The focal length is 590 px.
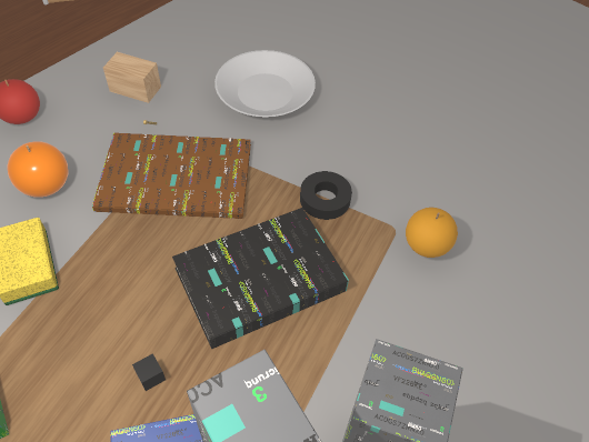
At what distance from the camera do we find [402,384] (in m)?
0.44

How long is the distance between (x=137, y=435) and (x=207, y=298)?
0.22m

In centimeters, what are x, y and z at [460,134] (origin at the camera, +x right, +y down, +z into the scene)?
(24.9, -12.9, 88.8)

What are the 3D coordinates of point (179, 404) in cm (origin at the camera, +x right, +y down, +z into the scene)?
(-12.4, 19.8, 62.8)

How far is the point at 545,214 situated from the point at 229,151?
1.452 ft

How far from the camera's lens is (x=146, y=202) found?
77.7 cm

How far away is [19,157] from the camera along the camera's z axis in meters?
0.74

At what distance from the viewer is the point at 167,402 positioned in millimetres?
629

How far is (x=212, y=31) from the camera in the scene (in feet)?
3.34

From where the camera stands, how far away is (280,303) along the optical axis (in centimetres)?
67.6

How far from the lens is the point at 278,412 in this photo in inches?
13.31

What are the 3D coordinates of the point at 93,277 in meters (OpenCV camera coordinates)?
(-0.246, 0.069, 0.719)

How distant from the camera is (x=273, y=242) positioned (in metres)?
0.73

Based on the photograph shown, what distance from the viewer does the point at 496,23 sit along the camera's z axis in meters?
1.06
